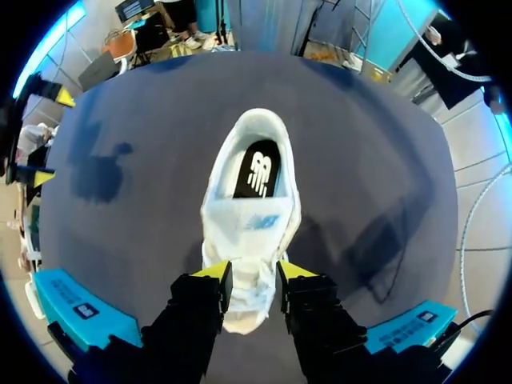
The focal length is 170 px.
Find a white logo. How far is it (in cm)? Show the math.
Position in the image: (262, 164)
Opposite edges: (256, 190), (262, 155)
Size in the image = √((262 − 256)² + (190 − 155)²) = 36 px
Physical size ≈ 4.6 cm
Depth = focal length × physical size ÷ size in the image = 170 × 4.6 ÷ 36 = 21.7 cm
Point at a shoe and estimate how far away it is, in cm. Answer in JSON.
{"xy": [251, 203], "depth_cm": 16.0}
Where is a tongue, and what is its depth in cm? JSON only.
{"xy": [262, 220], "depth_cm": 15.6}
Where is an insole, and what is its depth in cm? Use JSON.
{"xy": [257, 182], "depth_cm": 21.5}
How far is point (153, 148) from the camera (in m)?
0.269
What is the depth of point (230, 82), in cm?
29.4
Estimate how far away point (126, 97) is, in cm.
29.3
